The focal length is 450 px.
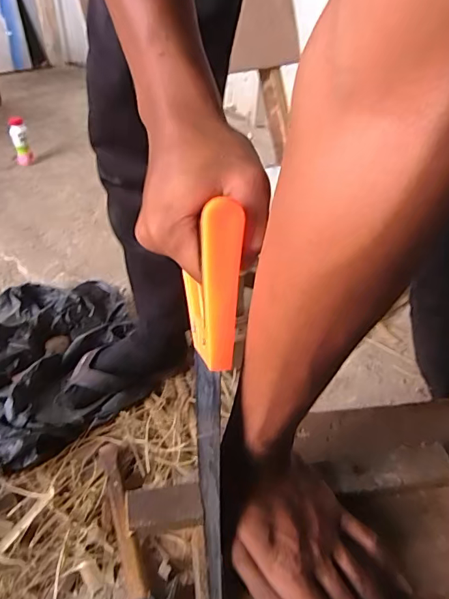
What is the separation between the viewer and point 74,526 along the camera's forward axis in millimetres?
551

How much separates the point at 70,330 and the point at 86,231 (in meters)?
0.418

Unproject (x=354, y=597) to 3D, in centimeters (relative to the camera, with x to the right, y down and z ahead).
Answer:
(8.3, 19.3, 28.6)

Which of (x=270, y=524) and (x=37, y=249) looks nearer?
(x=270, y=524)

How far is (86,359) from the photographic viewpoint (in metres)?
0.731

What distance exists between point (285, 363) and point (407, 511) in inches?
8.32

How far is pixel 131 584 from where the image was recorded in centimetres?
48.5

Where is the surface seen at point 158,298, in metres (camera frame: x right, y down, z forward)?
(-0.102, 0.001, 0.680)

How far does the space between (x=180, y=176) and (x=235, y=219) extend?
4.4 centimetres

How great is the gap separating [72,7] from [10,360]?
2.091 metres

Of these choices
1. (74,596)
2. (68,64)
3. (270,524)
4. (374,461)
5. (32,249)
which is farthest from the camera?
(68,64)

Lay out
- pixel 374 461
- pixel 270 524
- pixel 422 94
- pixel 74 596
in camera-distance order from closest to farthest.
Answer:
1. pixel 422 94
2. pixel 270 524
3. pixel 374 461
4. pixel 74 596

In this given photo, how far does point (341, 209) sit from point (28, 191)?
1366mm

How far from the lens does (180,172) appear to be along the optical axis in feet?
0.878

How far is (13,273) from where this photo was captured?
3.408 feet

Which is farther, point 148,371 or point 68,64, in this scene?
point 68,64

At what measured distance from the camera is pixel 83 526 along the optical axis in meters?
0.552

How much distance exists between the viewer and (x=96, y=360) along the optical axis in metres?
0.723

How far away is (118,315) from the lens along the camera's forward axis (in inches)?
33.84

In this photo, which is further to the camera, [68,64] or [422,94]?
[68,64]

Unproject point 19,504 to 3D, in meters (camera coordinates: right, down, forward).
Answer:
(-0.286, 0.286, 0.581)

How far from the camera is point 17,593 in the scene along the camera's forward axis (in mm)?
499

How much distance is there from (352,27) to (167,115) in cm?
15.0
